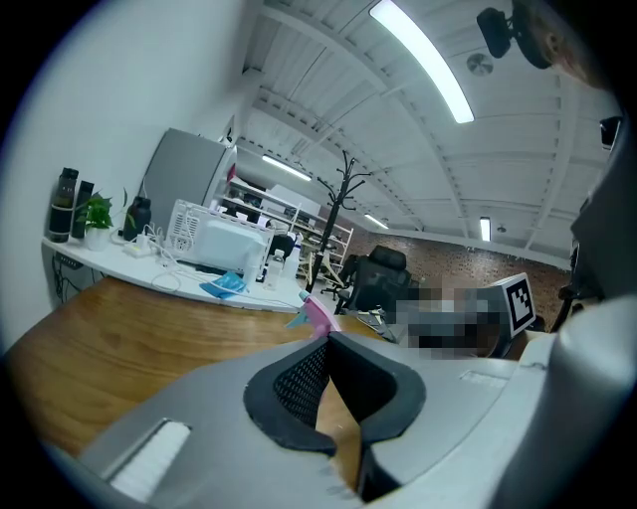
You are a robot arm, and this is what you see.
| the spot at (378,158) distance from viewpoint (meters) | 2.23 |
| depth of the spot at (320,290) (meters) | 3.64 |
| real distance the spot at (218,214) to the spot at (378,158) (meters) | 2.67 |
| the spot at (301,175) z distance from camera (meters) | 2.92 |
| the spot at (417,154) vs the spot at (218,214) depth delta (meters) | 1.22 |
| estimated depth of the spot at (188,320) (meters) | 0.28 |
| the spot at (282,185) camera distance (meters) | 3.81 |
